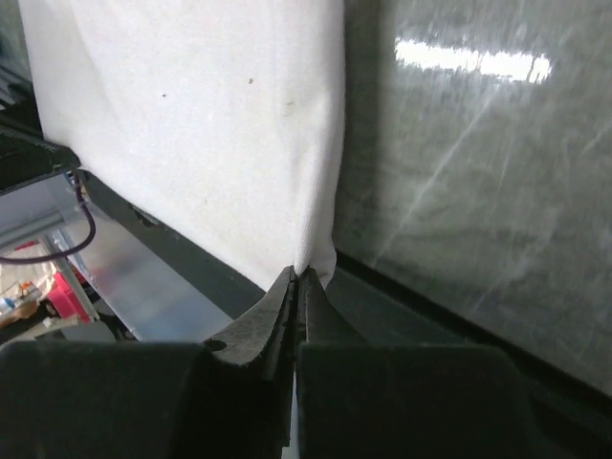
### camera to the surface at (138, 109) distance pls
21.2 centimeters or so.

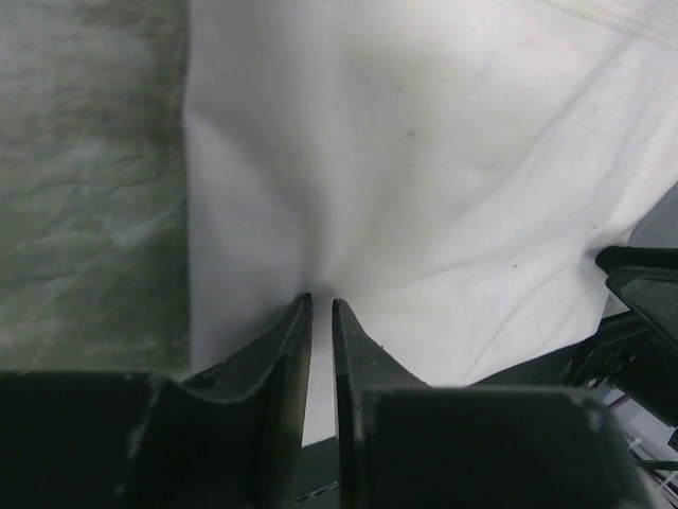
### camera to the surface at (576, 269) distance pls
24.0 centimeters or so.

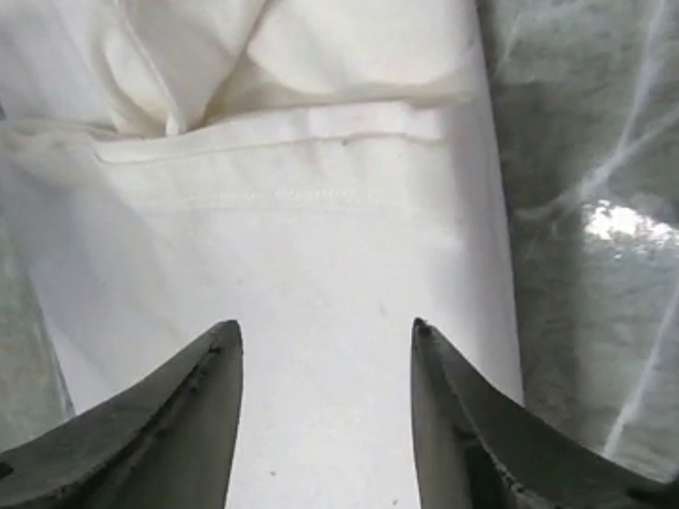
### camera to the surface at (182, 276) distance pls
27.2 centimeters or so.

